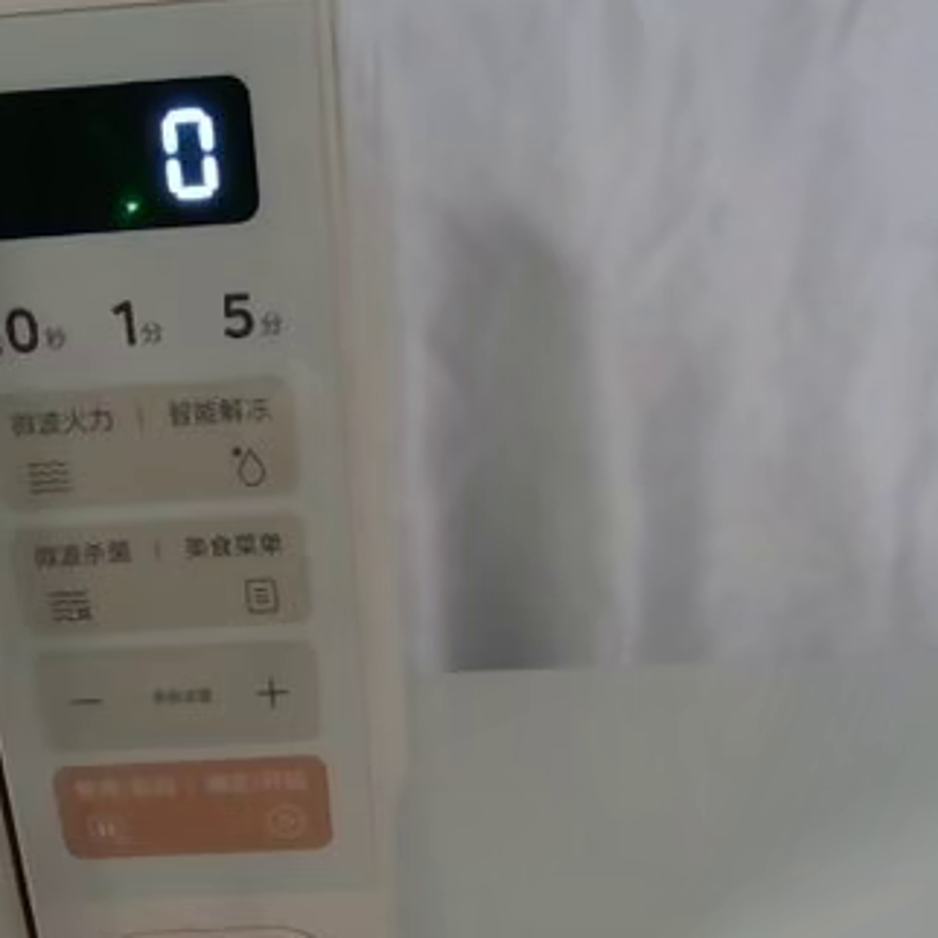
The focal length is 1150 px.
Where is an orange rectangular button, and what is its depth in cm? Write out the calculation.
Location: (193, 805)
Edges: (61, 814), (328, 802)
Size in pixels = √((328 − 61)² + (814 − 802)²) = 267 px
True size ≈ 5.8 cm
Depth = focal length × true size ÷ size in pixels = 1150 × 5.8 ÷ 267 = 25.0 cm
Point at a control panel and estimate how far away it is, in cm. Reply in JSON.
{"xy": [147, 485], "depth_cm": 22.2}
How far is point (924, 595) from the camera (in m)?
0.59
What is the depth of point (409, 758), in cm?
44.1
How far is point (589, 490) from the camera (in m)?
0.58
